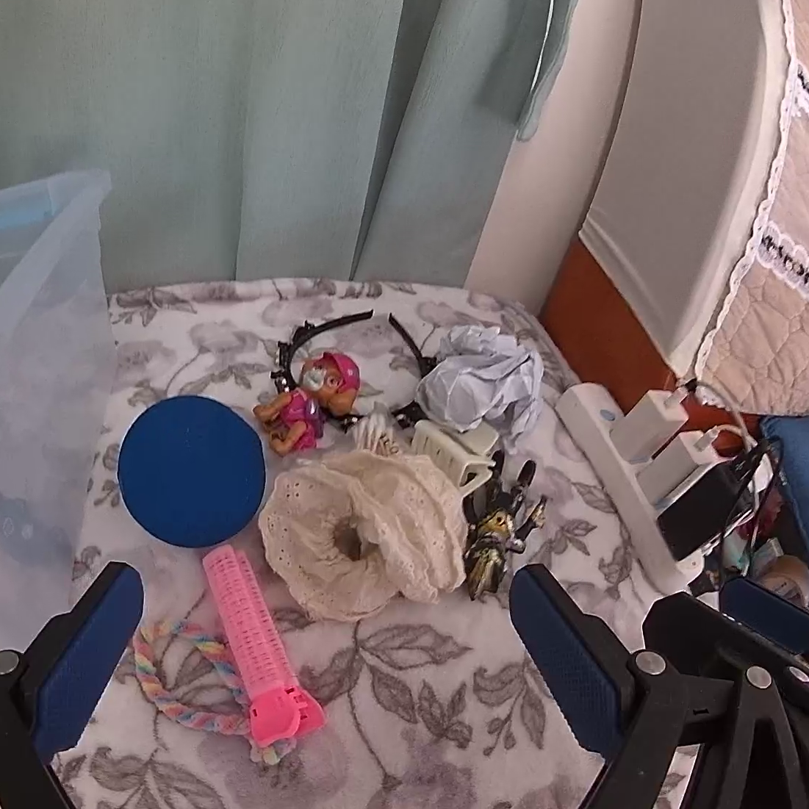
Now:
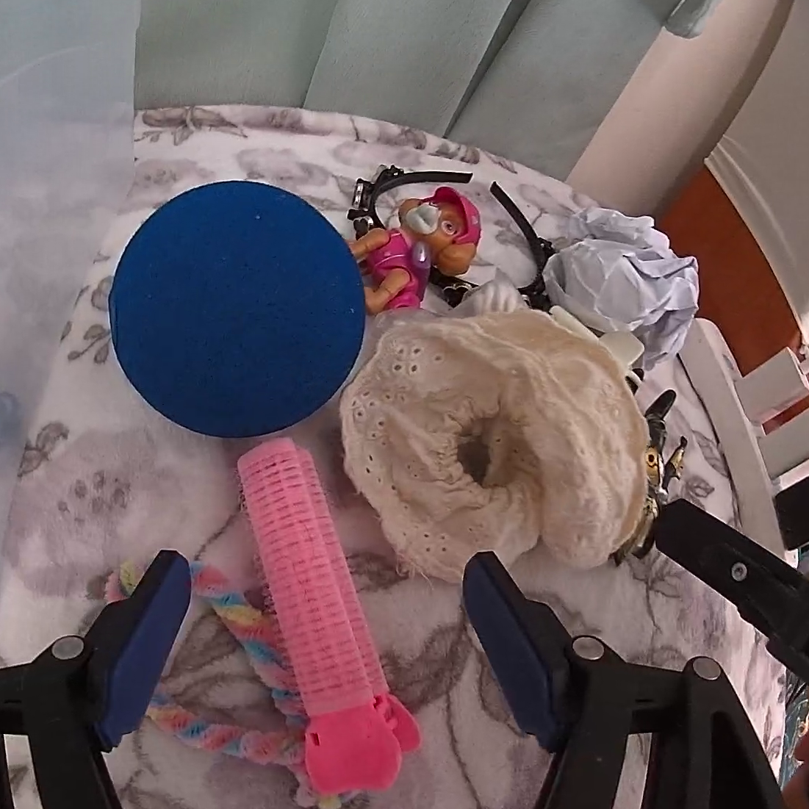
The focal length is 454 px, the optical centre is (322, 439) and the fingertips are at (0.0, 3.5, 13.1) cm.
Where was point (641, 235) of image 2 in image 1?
[486, 346]
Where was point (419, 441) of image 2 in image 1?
[307, 537]
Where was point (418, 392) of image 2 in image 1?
[303, 508]
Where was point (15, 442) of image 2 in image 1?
[67, 558]
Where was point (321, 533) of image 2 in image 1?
[250, 596]
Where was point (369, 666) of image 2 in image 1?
[281, 667]
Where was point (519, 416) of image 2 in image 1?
[359, 516]
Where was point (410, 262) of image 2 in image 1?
[306, 415]
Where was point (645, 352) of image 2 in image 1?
[501, 436]
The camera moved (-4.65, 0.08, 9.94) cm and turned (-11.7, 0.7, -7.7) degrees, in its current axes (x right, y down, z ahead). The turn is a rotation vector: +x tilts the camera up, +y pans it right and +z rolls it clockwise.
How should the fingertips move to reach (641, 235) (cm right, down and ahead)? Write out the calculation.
In image 1: (486, 346)
Lens distortion: too large to triangulate
Depth by eye: about 17.5 cm
Right of the camera: about 16.6 cm
Down from the camera: about -10.7 cm
From the fingertips = (right, down, depth) - fingertips = (16.6, -10.7, 17.5) - (0.0, 3.5, 13.1) = (16.6, -14.2, 4.4) cm
Between the fingers? no
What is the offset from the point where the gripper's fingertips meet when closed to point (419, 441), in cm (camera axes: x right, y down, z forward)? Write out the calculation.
In image 1: (307, 537)
Lens distortion: small
With the camera's turn undone = (307, 537) rotated by (11.7, -0.7, 7.7) degrees = (295, 440)
Disparity in x = 295 - 419 = -124 px
Pixels from centre = 295 - 322 = -27 px
Depth = (focal length * move right - pixels from centre * move ahead) / disparity = (454 * (-4.65) - (-27) * 9.94) / (-124) = (-2111.1 - (-268.38)) / (-124) = -1842.72 / (-124) = 14.9 cm
Right of the camera = (x - centre x) * depth / focal length = (419 - 322) * 14.9 / 454 = 3.2 cm
Down from the camera = (y - centre y) * depth / focal length = (441 - 439) * 14.9 / 454 = 0.1 cm
From the fingertips = (right, down, depth) - fingertips = (3.2, 0.1, 14.9) - (0.0, 3.5, 13.1) = (3.2, -3.4, 1.8) cm
Between the fingers? no
